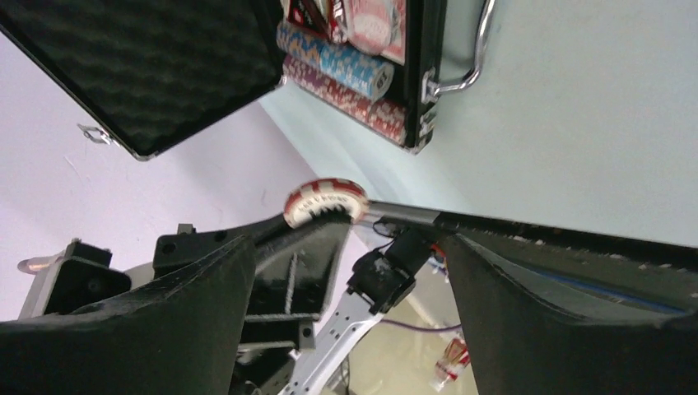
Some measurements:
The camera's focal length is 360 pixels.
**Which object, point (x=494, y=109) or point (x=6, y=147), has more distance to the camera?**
Point (x=6, y=147).

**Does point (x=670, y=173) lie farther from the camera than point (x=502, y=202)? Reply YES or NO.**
NO.

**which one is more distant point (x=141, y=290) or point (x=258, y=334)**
Point (x=258, y=334).

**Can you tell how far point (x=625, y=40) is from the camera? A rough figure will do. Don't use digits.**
Twenty centimetres.

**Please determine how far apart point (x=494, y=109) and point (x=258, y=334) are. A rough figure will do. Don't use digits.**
Twenty-six centimetres.

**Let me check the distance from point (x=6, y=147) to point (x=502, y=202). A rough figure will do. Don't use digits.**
Seventy-five centimetres.

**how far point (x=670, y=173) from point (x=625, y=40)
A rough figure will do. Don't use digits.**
Ten centimetres.

